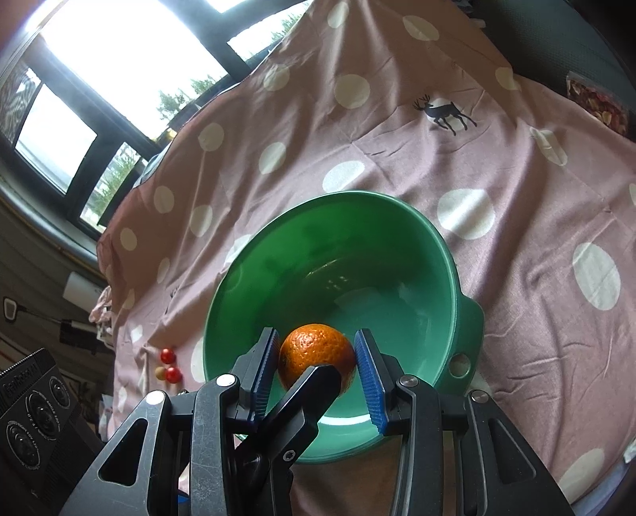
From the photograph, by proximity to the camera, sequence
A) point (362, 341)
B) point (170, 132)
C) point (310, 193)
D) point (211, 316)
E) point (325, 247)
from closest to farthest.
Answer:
point (362, 341), point (211, 316), point (325, 247), point (310, 193), point (170, 132)

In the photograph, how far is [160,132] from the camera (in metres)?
0.913

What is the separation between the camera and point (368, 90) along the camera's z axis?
0.329 m

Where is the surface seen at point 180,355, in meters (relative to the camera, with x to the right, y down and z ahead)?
(-0.229, 0.139, 0.348)

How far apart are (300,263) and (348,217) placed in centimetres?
7.8

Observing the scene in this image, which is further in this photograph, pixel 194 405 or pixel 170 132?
pixel 170 132

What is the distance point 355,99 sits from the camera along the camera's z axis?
346 millimetres

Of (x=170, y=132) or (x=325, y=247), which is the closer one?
(x=325, y=247)

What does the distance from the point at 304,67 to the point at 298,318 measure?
471mm

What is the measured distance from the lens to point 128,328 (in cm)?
51.8

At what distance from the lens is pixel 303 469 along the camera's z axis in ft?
0.512

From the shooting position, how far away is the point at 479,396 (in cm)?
6.2

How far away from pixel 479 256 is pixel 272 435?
205 millimetres

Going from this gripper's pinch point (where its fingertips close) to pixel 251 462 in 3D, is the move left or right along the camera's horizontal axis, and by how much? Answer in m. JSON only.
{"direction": "left", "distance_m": 0.021}

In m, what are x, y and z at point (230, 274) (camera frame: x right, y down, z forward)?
(-0.085, 0.002, 0.229)

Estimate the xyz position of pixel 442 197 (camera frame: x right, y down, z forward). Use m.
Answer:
(0.134, -0.080, 0.231)

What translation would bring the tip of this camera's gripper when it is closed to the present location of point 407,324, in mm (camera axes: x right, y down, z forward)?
(73, 6, 59)

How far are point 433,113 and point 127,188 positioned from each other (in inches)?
56.40

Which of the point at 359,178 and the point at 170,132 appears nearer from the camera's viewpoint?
the point at 359,178

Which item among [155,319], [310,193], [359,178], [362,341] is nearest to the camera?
[362,341]

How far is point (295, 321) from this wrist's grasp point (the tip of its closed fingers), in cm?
12.3

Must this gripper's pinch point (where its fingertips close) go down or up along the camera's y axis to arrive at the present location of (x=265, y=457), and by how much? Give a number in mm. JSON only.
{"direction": "down", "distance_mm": 22}

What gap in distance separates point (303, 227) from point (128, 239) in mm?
621

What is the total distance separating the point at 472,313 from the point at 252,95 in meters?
0.558

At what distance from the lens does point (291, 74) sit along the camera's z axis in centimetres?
37.5

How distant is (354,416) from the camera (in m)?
0.167

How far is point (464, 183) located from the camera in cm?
22.6
